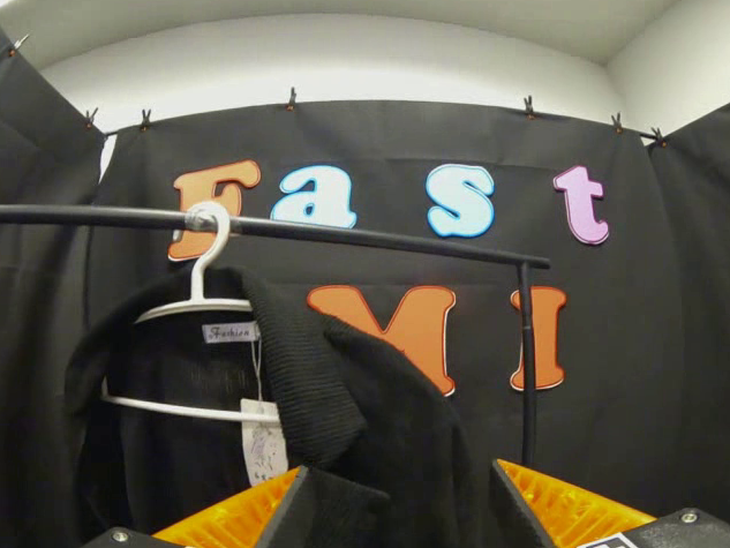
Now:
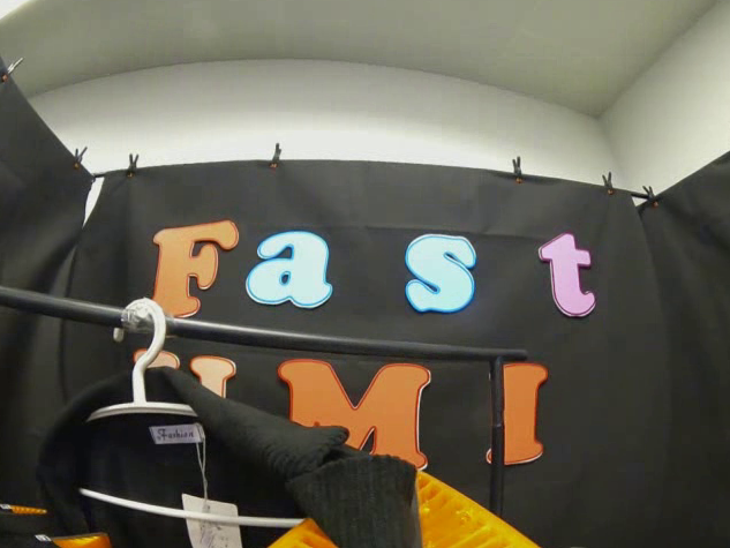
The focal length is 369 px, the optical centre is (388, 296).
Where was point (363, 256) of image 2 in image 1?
[385, 186]
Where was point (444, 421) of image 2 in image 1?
[469, 344]
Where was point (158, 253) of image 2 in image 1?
[179, 197]
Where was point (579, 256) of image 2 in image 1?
[592, 187]
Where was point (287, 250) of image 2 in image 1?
[310, 184]
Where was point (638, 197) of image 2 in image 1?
[646, 138]
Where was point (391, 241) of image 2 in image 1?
[411, 171]
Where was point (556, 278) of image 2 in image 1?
[571, 207]
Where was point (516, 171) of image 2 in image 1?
[527, 108]
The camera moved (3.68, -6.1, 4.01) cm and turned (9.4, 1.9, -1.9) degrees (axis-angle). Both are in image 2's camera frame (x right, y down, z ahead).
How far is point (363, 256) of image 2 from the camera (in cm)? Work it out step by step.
Same point in image 1: (385, 186)
Lens distortion: too large to triangulate
Depth by eye ≈ 105.6 cm
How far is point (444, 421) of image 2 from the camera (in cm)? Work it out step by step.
Same point in image 1: (469, 344)
Lens distortion: too large to triangulate
Depth by eye ≈ 90.0 cm
